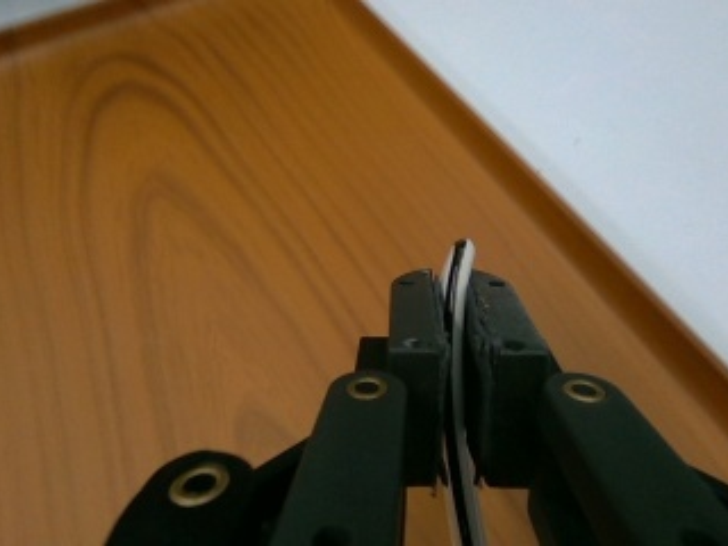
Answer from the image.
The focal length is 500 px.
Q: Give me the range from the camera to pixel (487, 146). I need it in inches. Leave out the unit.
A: 7.2
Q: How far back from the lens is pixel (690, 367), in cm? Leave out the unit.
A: 13.1
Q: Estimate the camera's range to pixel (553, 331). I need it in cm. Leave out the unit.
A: 14.6
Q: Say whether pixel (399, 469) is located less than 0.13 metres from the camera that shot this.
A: Yes.
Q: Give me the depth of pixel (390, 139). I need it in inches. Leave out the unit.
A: 7.7
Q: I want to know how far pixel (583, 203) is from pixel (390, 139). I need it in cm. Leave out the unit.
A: 7.8
